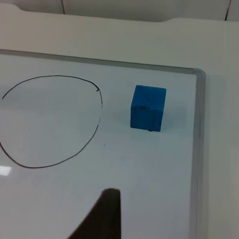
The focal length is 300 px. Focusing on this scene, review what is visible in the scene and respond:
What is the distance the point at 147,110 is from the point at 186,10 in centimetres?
38.5

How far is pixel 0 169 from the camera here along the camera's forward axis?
17.82 inches

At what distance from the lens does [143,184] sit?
424 millimetres

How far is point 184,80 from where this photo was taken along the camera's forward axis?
57.3cm

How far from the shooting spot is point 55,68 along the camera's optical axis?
610 mm

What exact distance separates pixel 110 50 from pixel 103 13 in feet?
0.571

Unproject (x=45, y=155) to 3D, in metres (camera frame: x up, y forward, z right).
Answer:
(-0.055, 0.466, -0.113)

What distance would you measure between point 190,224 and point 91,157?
0.567 ft

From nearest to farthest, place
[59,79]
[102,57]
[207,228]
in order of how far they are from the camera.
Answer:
[207,228]
[59,79]
[102,57]

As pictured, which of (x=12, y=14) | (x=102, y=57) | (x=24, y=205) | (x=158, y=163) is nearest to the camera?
(x=24, y=205)

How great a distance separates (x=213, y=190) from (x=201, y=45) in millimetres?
354

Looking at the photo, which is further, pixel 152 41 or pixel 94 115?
pixel 152 41

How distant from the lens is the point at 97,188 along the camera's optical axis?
424mm

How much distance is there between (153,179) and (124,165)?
0.049 m

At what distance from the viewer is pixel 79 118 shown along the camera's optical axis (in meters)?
0.515

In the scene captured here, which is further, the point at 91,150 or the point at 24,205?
the point at 91,150

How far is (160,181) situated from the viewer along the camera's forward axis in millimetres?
427

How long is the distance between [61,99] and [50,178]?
16.2 cm

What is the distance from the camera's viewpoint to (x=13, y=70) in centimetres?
60.9

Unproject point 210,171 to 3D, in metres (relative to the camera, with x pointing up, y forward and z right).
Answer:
(-0.076, 0.439, 0.134)

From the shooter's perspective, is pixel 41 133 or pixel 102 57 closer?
pixel 41 133

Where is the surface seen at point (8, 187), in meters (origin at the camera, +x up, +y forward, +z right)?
(-0.095, 0.431, -0.154)

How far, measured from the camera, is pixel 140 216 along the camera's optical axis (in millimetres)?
393
